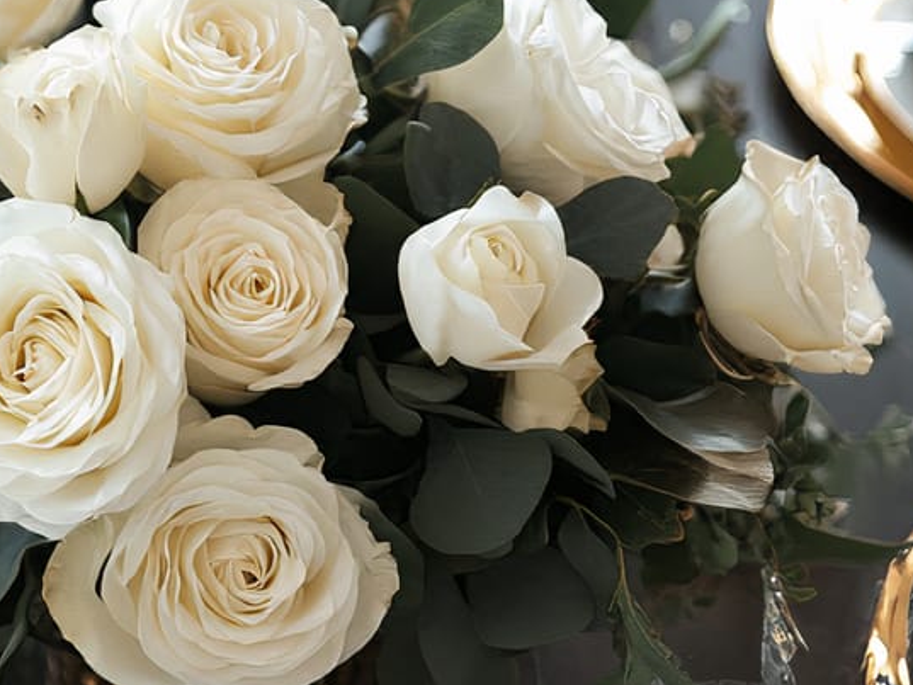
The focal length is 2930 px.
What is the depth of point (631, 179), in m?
0.834
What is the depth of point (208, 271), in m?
0.790
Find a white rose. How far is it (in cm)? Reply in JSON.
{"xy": [225, 573], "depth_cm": 78.6}
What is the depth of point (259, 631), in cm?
78.2
